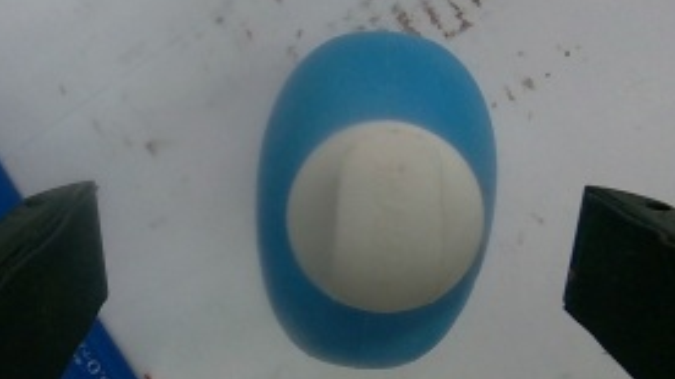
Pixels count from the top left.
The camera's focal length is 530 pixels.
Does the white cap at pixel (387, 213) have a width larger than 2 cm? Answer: yes
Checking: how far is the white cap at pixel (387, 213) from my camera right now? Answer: 8 cm
